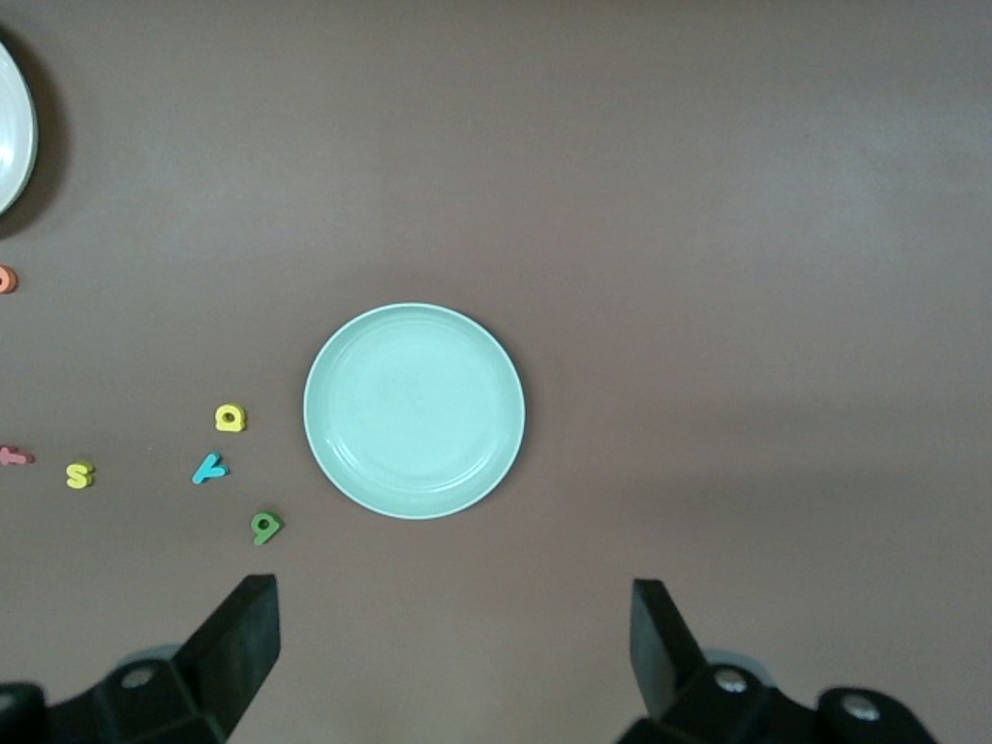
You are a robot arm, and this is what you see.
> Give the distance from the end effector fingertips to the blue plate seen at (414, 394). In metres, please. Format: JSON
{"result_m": 0.398}
